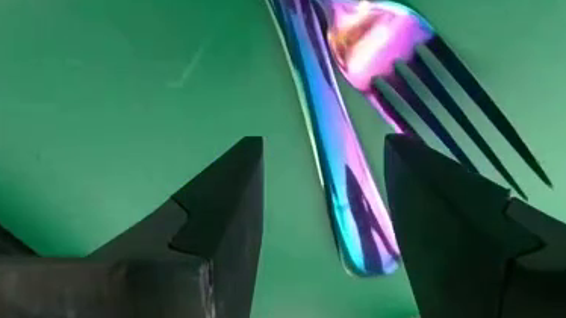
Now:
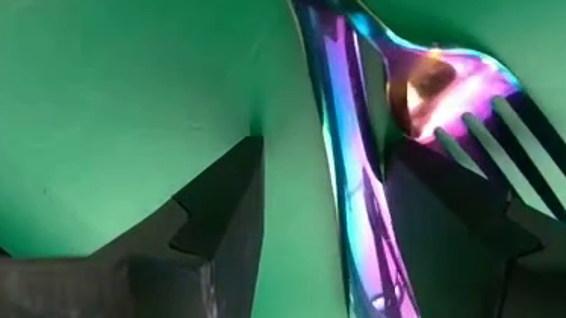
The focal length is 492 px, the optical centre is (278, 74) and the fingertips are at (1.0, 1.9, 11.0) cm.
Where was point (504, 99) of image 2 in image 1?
[424, 45]
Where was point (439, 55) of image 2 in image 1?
[369, 8]
